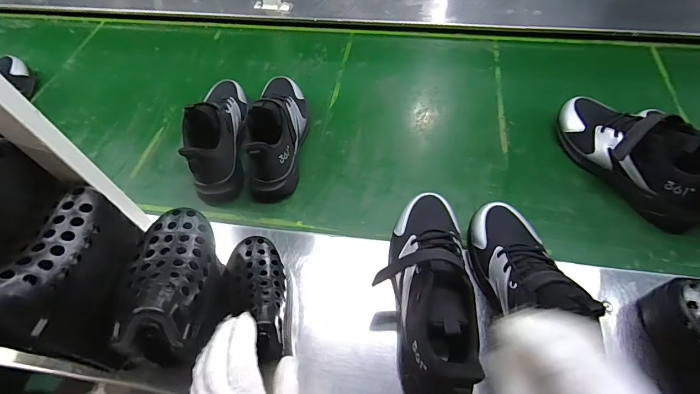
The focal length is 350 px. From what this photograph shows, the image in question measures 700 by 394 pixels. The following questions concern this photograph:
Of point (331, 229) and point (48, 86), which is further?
point (48, 86)

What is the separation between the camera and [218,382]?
0.303 m

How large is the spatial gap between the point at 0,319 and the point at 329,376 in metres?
0.318

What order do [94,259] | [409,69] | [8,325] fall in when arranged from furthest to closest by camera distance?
[409,69] → [94,259] → [8,325]

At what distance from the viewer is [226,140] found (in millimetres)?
592

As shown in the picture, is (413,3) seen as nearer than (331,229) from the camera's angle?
No

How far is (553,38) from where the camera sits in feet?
2.648

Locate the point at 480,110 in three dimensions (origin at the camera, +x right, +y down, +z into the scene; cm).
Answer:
(25.6, -17.1, 69.7)

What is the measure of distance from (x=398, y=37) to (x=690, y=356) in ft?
2.490

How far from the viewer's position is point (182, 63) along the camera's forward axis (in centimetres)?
83.0

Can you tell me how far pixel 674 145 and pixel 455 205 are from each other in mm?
301

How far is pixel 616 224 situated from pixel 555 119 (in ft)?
0.763

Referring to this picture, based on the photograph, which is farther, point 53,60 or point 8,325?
point 53,60

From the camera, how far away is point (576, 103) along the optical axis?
2.079ft

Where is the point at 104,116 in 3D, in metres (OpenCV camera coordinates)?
(-0.523, -0.171, 0.752)

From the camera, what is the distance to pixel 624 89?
27.62 inches

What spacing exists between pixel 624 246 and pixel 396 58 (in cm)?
56.5

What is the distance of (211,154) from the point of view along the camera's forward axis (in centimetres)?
55.9

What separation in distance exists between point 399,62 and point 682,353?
678 millimetres

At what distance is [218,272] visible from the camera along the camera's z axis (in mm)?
462

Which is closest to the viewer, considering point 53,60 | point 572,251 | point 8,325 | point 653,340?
point 8,325

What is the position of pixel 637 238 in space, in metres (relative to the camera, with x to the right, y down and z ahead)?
(0.445, 0.064, 0.547)

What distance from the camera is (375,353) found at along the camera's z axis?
0.445 m
